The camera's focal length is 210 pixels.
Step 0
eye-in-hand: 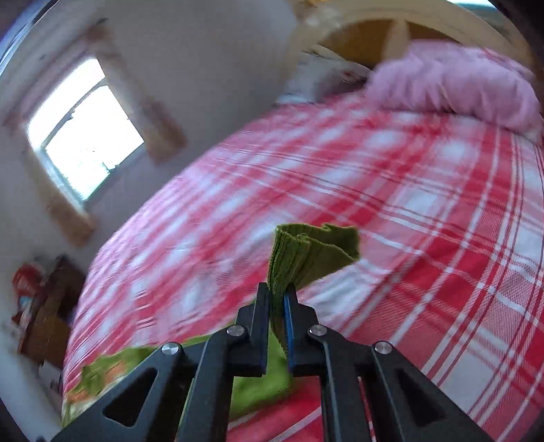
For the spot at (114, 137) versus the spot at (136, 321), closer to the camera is the spot at (136, 321).
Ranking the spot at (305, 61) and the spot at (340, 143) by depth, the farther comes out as the spot at (305, 61).
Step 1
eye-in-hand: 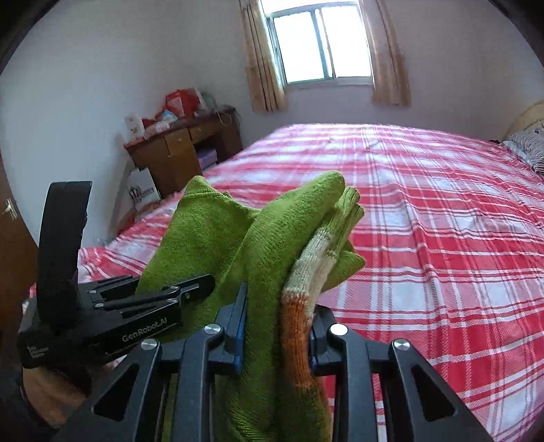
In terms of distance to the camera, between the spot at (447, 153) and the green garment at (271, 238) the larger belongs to the spot at (447, 153).
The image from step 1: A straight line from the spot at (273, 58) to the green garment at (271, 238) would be 2348 millimeters long.
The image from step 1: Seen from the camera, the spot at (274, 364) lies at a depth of 76 millimeters.
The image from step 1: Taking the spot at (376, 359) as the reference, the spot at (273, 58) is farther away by 1668 millimeters.
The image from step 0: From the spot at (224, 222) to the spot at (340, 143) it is 334 millimeters.
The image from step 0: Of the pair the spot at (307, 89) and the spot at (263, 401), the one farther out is the spot at (307, 89).
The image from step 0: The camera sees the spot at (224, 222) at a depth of 455 millimeters.
